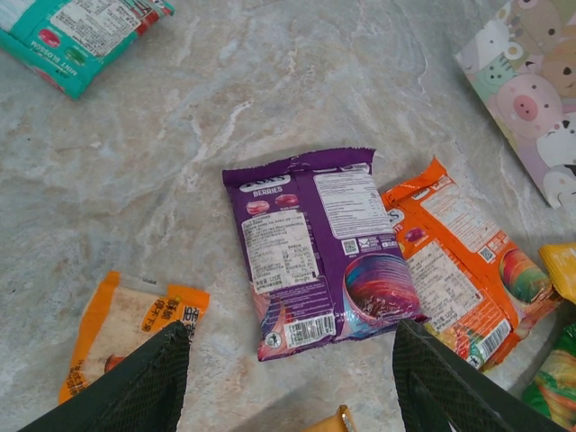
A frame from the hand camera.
Prompt: If you extend the line from the tiny orange packet at (x=126, y=328) through the purple packet at (x=315, y=252) beyond the purple packet at (x=315, y=252), does it keep heading right or left horizontally?
a: right
b: left
Response: a

Prompt: If a divider is placed between the orange-red packet at (x=459, y=261) and the tiny orange packet at (x=126, y=328), on which side of it in the image does the tiny orange packet at (x=126, y=328) end up, left or right?
a: right
b: left
Response: b

Prompt: If this photo were turned upside down, would the orange-red packet at (x=459, y=261) show up to the left or right of the purple packet at (x=315, y=252)?
a: right
b: left
Response: b

